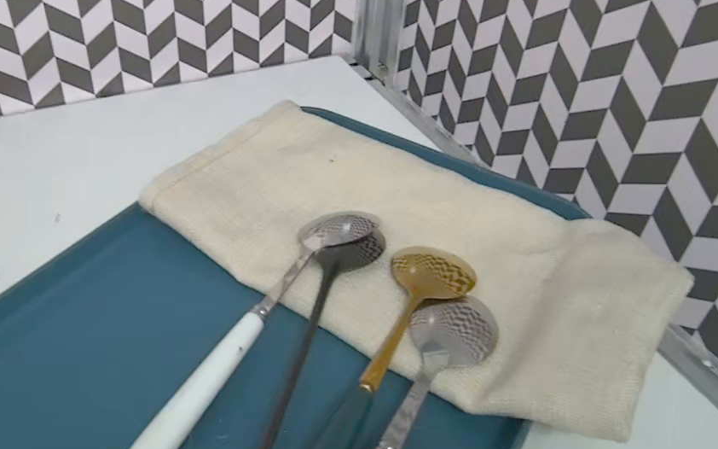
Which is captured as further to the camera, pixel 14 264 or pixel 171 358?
pixel 14 264

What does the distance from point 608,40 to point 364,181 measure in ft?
0.551

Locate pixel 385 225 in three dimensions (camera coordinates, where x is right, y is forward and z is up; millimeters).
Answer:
(11, 330, -1)

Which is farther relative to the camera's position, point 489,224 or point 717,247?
point 717,247

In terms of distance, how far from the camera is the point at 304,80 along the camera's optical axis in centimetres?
51.1

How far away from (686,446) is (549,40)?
0.246 metres

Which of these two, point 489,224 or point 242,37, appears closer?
point 489,224

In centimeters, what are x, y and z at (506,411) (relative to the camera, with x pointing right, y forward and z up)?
(5.2, 24.5, -6.7)

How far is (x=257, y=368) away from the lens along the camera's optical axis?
260 millimetres

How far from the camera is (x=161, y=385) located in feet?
0.796

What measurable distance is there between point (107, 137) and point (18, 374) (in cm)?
22.2

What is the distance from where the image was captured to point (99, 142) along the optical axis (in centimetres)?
40.5

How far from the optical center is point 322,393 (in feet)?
0.842

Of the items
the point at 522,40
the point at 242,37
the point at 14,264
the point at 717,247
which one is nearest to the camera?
the point at 14,264

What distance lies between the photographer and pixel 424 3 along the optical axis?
53.1 cm

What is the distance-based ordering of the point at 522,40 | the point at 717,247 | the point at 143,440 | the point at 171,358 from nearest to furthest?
the point at 143,440 < the point at 171,358 < the point at 717,247 < the point at 522,40

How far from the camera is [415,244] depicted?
1.048ft

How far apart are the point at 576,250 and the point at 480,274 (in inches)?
1.95

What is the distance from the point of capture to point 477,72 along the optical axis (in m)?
0.497

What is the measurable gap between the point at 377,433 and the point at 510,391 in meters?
0.053

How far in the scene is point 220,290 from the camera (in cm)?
29.1

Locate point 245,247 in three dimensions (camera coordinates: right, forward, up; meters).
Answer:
(-0.061, 0.301, -0.012)

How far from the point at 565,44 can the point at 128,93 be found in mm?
329
